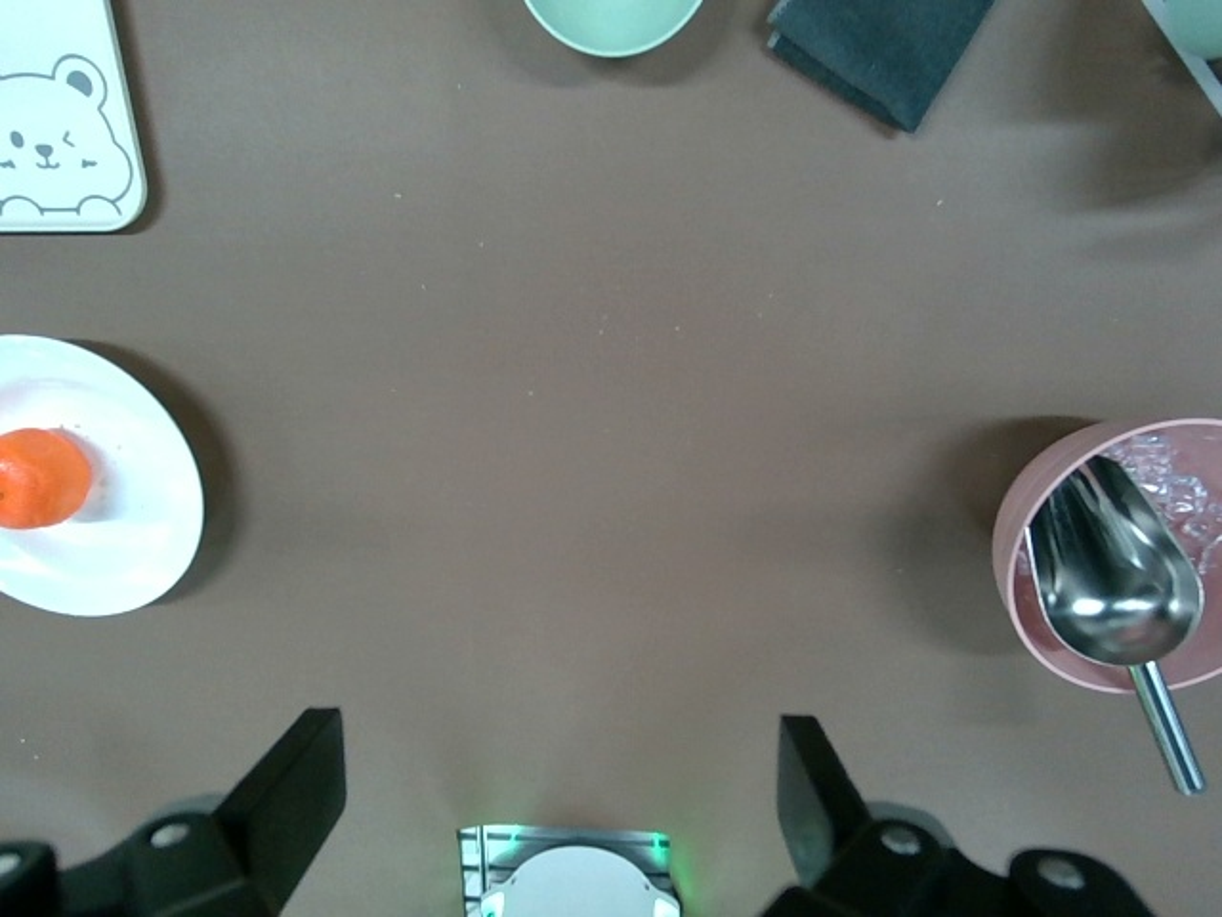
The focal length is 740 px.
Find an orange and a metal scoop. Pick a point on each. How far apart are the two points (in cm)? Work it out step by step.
Orange: pixel (44, 467), depth ≈ 53.3 cm
Metal scoop: pixel (1121, 593), depth ≈ 49.7 cm
Difference across the image ≈ 76.4 cm
Depth difference = 53.3 - 49.7 = 3.6 cm
Distance = √(difference across the image² + depth difference²) = √(76.4² + 3.6²) = 76.5 cm
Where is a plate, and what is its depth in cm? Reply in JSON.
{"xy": [96, 564], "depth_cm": 59.6}
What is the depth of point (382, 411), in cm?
56.2
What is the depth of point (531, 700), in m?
0.640
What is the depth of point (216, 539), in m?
0.602
